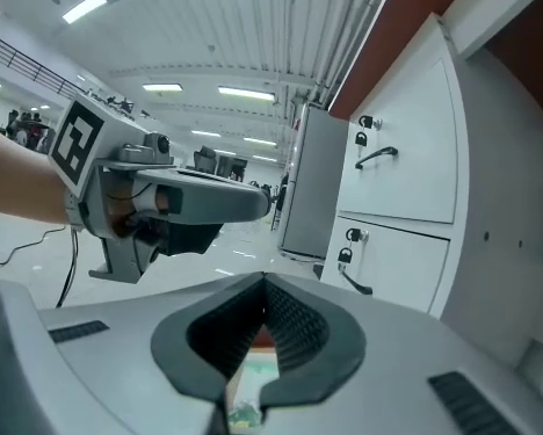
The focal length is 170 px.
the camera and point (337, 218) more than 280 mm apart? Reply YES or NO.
YES.
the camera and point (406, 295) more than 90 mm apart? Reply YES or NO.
YES.
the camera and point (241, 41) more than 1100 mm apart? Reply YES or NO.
YES.
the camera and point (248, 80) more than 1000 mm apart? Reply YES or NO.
YES.
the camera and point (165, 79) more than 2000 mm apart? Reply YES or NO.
YES.
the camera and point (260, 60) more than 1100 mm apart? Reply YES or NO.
YES.
